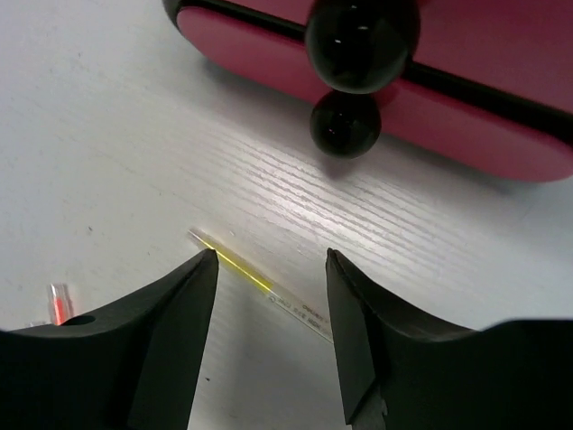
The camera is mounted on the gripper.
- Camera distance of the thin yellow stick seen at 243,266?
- ~19 centimetres
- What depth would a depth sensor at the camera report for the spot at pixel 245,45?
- ~15 centimetres
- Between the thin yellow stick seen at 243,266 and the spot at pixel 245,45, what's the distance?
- ~11 centimetres
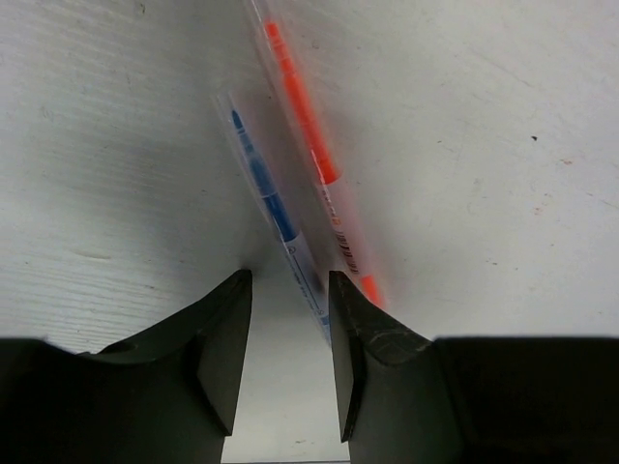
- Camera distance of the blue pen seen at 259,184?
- ~12 centimetres
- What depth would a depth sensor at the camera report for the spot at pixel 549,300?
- ~20 centimetres
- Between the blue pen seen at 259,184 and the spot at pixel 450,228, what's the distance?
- ~8 centimetres
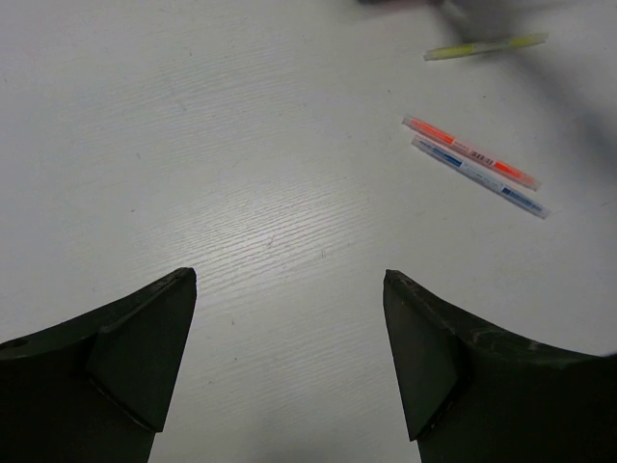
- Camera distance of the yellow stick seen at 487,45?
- ~42 centimetres
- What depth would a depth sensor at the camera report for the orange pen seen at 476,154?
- ~38 centimetres
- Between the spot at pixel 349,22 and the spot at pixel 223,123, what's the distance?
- ~18 centimetres
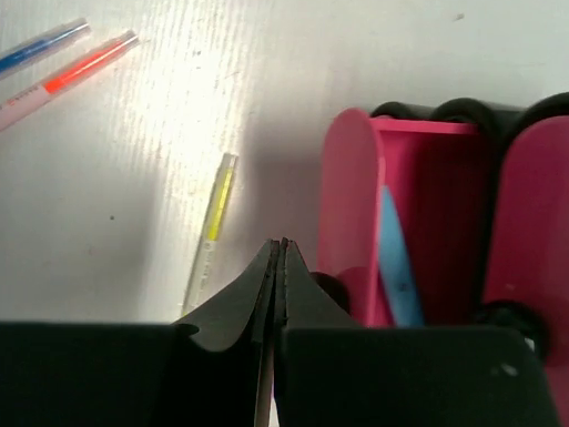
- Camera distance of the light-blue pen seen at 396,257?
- ~23 centimetres
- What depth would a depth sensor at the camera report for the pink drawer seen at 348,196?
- ~20 centimetres
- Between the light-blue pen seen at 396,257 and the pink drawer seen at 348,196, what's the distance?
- ~5 centimetres
